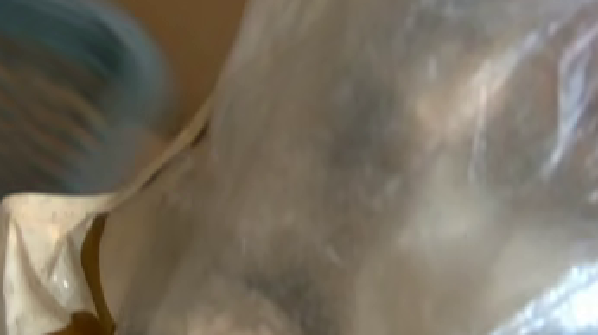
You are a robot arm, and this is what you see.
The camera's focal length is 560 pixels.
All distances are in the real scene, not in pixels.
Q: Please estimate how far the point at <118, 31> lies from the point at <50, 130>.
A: They're about 9.4 cm apart.
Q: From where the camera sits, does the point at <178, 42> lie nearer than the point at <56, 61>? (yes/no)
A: No.
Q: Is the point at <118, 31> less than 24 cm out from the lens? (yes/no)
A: No.
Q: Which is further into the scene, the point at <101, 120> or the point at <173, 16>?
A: That's the point at <173, 16>.
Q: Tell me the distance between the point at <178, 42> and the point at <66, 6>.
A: Somewhere around 26.7 cm.
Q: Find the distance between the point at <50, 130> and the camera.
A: Roughly 40.0 cm.
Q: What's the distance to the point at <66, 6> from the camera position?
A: Approximately 36.1 cm.
